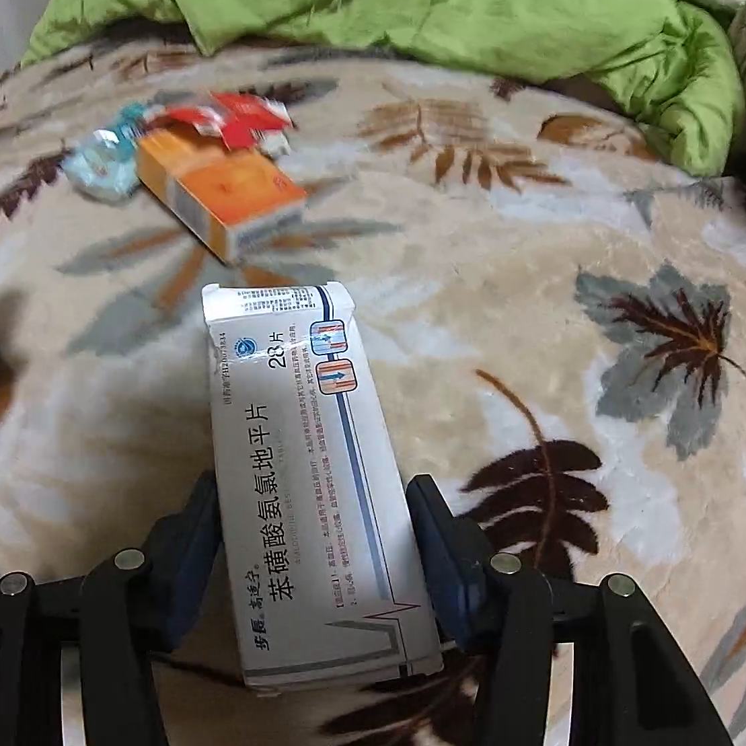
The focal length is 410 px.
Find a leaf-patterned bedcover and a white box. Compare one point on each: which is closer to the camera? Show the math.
Leaf-patterned bedcover: at (596, 348), depth ≈ 15.9 cm
White box: at (330, 597), depth ≈ 9.1 cm
Comparison: 9.1 < 15.9
Answer: white box
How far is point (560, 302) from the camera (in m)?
0.173
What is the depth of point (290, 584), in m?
0.092
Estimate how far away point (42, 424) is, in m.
0.146
